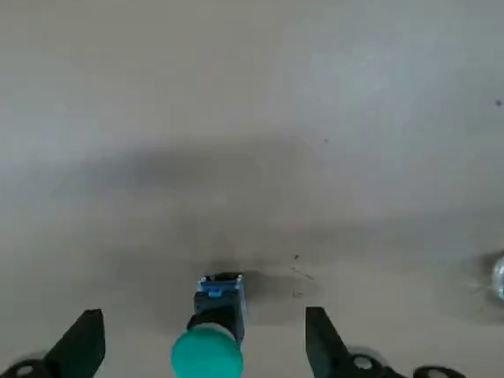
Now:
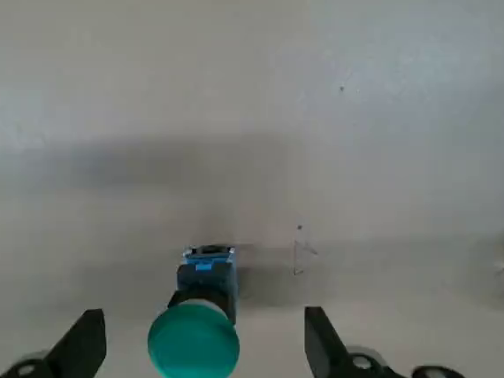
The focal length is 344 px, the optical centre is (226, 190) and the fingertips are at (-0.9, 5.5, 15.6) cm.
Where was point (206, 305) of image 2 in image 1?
[216, 328]
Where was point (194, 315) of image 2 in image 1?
[207, 337]
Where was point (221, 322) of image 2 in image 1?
[228, 342]
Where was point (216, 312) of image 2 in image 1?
[225, 334]
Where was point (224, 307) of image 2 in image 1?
[232, 329]
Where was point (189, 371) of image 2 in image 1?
out of view
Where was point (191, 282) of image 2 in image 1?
[205, 307]
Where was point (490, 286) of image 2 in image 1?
[470, 305]
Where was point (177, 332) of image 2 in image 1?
[193, 350]
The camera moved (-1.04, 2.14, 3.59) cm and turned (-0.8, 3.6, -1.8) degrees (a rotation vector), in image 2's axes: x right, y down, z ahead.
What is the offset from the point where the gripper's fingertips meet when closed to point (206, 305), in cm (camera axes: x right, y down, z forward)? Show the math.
Same point in image 1: (216, 328)
Lens distortion: small, but the point shifts too little to triangulate reliably
Depth by eye: about 14.4 cm
Right of the camera = (x - centre x) * depth / focal length = (206 - 226) * 14.4 / 344 = -0.8 cm
Down from the camera = (y - centre y) * depth / focal length = (305 - 190) * 14.4 / 344 = 4.8 cm
Offset = (right, down, depth) - fingertips = (-0.8, 4.8, 14.4) - (-0.9, 5.5, 15.6) = (0.1, -0.7, -1.2) cm
Between the fingers? yes
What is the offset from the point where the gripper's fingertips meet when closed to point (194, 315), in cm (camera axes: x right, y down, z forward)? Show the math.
Same point in image 1: (207, 337)
Lens distortion: small
Without the rotation = (207, 337) rotated by (0.8, -3.6, 1.8) degrees = (181, 331)
Parallax in y = 331 - 315 = 16 px
Pixels from centre = 331 - 190 = 141 px
Depth = (focal length * move down - pixels from centre * move ahead) / parallax = (344 * 2.14 - 141 * 3.59) / 16 = (736.16 - 506.19) / 16 = 229.97 / 16 = 14.4 cm
Right of the camera = (x - centre x) * depth / focal length = (194 - 226) * 14.4 / 344 = -1.3 cm
Down from the camera = (y - centre y) * depth / focal length = (315 - 190) * 14.4 / 344 = 5.2 cm
Offset = (right, down, depth) - fingertips = (-1.3, 5.2, 14.4) - (-0.9, 5.5, 15.6) = (-0.4, -0.3, -1.2) cm
Between the fingers? yes
